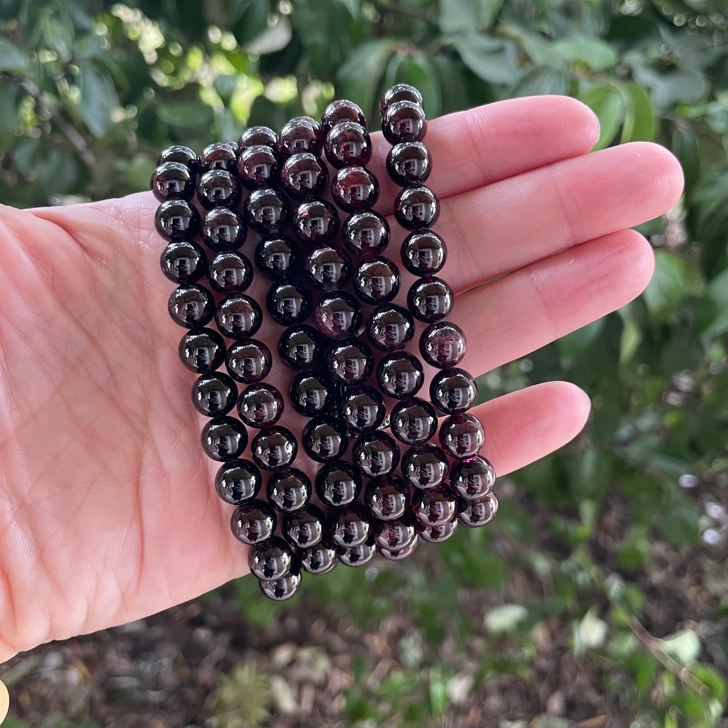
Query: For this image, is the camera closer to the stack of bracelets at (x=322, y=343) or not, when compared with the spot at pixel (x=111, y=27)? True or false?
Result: true
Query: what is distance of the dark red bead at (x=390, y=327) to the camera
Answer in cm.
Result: The camera is 17.1 cm from the dark red bead at (x=390, y=327).
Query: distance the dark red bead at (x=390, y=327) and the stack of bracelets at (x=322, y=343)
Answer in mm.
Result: It comes to 13 mm.
